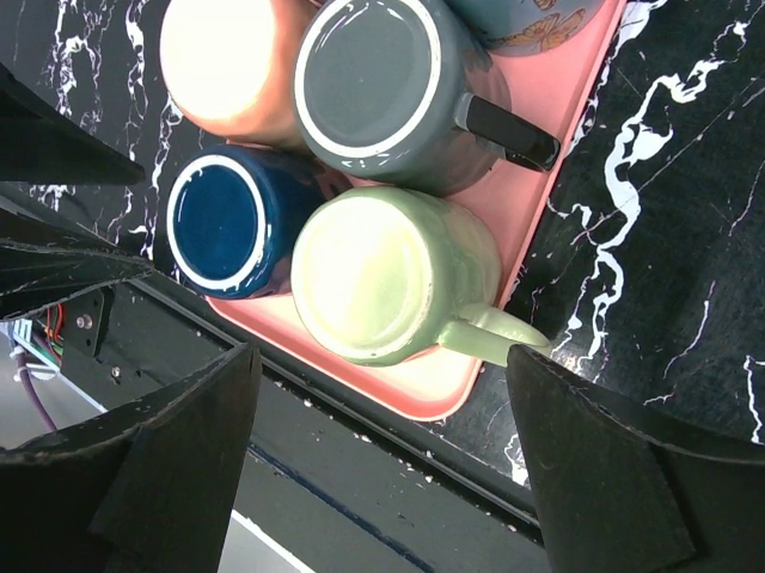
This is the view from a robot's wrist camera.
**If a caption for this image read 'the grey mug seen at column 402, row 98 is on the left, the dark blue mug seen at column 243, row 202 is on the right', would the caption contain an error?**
Yes.

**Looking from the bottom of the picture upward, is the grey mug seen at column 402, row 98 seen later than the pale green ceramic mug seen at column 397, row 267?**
Yes.

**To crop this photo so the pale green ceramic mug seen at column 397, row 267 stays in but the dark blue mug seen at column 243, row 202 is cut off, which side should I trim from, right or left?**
Left.

